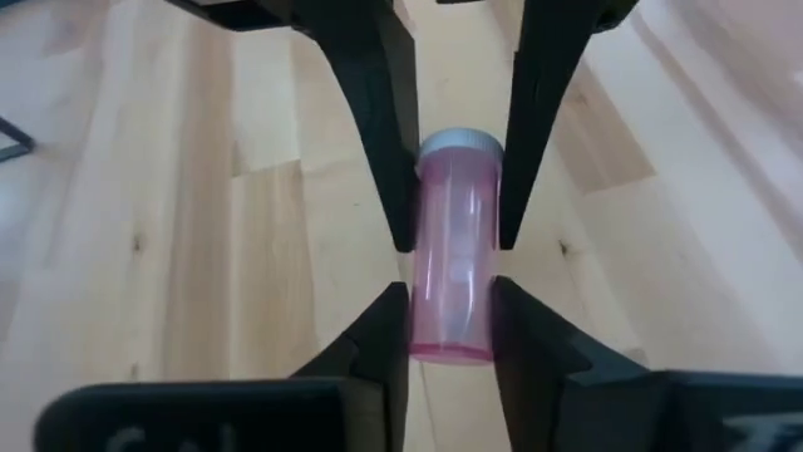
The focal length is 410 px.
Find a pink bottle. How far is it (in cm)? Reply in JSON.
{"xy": [461, 151], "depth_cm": 11.1}
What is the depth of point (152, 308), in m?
0.21
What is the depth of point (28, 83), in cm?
33.0
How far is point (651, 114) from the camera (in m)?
0.21
